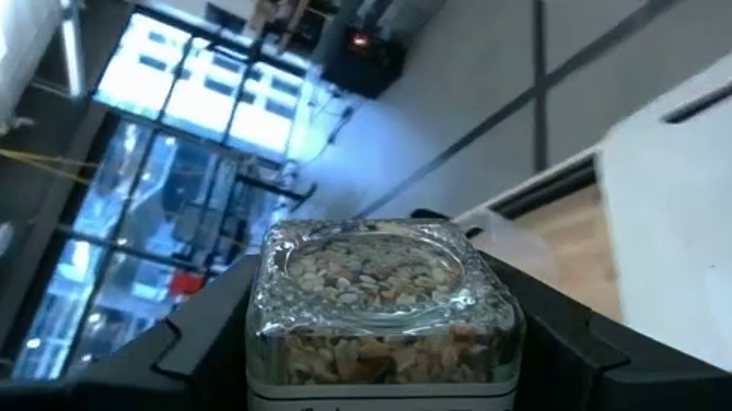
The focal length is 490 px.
**Question:** How far off is the point at 103,107 from whoever took this picture, in meters? Roughly is fine. Tell me briefly.
**Answer:** About 4.4 m from the camera.

**Question:** Taking 6 m as the threshold, is the point at 365,56 beyond it from the camera? True or false?
**Answer:** false

**Question:** Is it the spice jar at 384,336 or the point at 600,88 that's closer to the camera? Tell me briefly.
**Answer:** The spice jar at 384,336 is closer to the camera.

**Question:** Has the point at 654,85 got more than 2 m of space between it and the camera? True or false?
**Answer:** false

**Question:** the depth at the point at 327,130, in meters? Roughly is fine. Tell me briefly.
**Answer:** Its depth is about 4.7 m.

**Question:** What's the depth to the point at 154,92, in meters? Roughly is fine. Tell me briefly.
**Answer:** Depth: 4.5 m.

**Question:** Distance of the point at 327,130 relative to the spice jar at 384,336, in meters? Roughly is fine. Tell me briefly.
**Answer:** About 4.7 m.

**Question:** What's the 3D distance the point at 654,85 to the point at 365,56, in meters? Roughly is fine. Tell me briefly.
**Answer:** Roughly 2.2 m.

